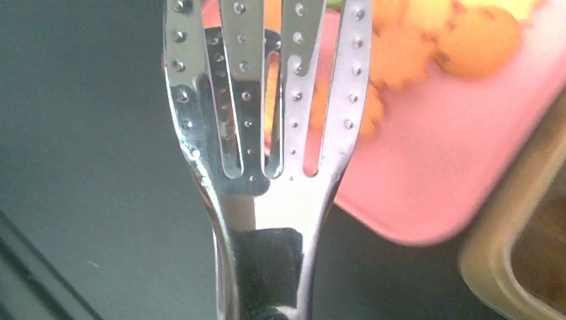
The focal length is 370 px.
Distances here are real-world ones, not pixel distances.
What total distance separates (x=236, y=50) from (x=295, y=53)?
1.3 cm

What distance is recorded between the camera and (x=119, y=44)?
28.4cm

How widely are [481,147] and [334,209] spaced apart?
8.8 centimetres

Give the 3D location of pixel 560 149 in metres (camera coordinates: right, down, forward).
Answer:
(0.116, -0.004, 0.159)

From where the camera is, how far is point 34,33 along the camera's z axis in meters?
0.305

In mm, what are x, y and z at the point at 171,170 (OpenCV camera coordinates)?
(-75, 7, 241)

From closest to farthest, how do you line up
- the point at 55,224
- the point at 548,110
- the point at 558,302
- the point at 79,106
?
the point at 558,302, the point at 548,110, the point at 55,224, the point at 79,106

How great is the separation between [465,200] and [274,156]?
159 mm

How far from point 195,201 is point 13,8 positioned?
0.875 feet

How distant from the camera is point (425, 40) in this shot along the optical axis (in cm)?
22.3

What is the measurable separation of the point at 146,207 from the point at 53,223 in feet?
0.239

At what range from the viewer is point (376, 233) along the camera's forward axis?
207 millimetres

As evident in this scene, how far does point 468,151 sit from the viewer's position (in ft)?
0.688

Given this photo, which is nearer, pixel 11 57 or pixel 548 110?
pixel 548 110

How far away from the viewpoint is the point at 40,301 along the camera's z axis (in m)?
0.229

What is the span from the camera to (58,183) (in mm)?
254

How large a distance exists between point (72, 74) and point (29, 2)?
0.103 m

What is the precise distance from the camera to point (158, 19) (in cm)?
28.4

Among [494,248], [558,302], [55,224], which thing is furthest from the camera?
[55,224]

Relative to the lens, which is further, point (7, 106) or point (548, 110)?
point (7, 106)

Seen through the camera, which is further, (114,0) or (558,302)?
(114,0)

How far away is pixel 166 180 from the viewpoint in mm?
240

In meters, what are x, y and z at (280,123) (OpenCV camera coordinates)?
(-0.001, -0.008, 0.079)
